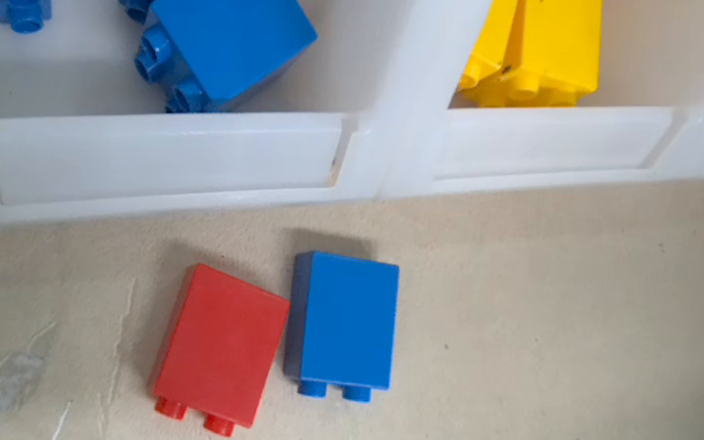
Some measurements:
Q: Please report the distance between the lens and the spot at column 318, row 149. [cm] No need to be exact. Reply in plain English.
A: The spot at column 318, row 149 appears at a camera distance of 17 cm.
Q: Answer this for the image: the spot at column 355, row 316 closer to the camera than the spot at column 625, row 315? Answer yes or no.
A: yes
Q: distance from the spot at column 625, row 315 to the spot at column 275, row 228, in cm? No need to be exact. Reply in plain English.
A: The vector from the spot at column 625, row 315 to the spot at column 275, row 228 has a length of 15 cm.
